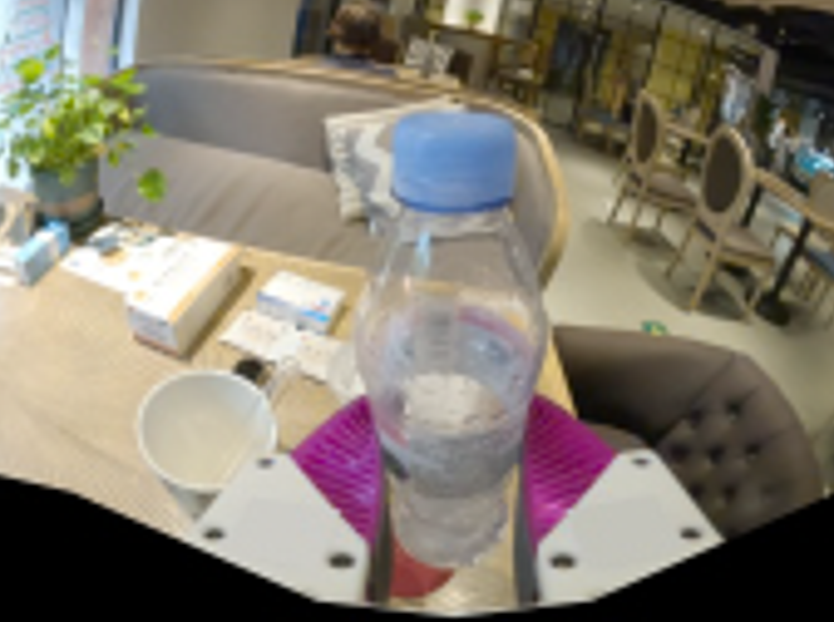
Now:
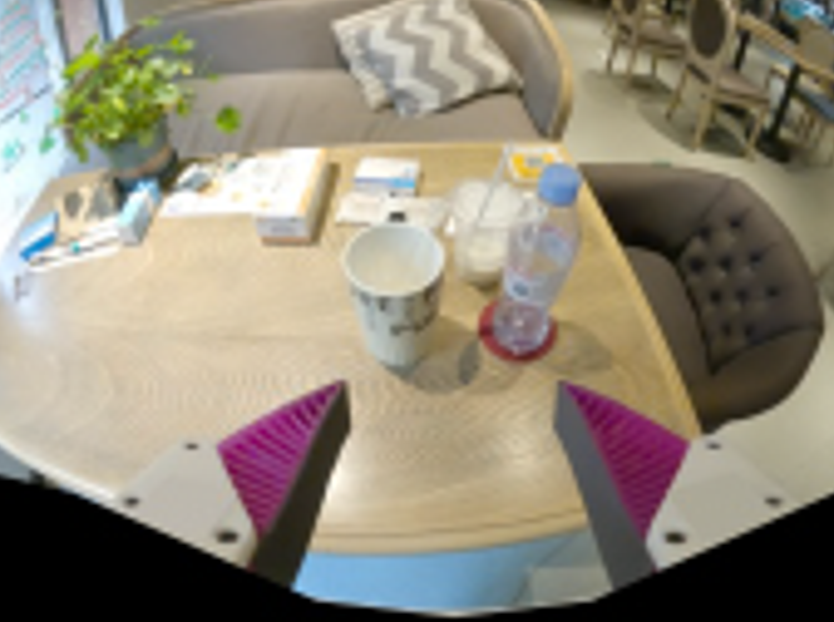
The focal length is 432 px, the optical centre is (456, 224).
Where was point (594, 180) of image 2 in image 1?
[568, 345]
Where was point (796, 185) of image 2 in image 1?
[792, 347]
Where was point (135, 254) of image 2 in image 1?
[23, 296]
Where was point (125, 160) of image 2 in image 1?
[47, 192]
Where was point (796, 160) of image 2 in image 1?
[795, 322]
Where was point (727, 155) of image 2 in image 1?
[724, 318]
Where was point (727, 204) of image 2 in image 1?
[728, 385]
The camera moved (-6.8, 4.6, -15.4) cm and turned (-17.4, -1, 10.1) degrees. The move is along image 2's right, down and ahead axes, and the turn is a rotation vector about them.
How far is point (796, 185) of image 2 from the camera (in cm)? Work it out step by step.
Match in image 1: (792, 347)
Lens distortion: too large to triangulate
Depth ≈ 210.0 cm
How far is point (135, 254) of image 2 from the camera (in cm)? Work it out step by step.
Match in image 1: (23, 296)
Lens distortion: too large to triangulate
Depth ≈ 51.8 cm
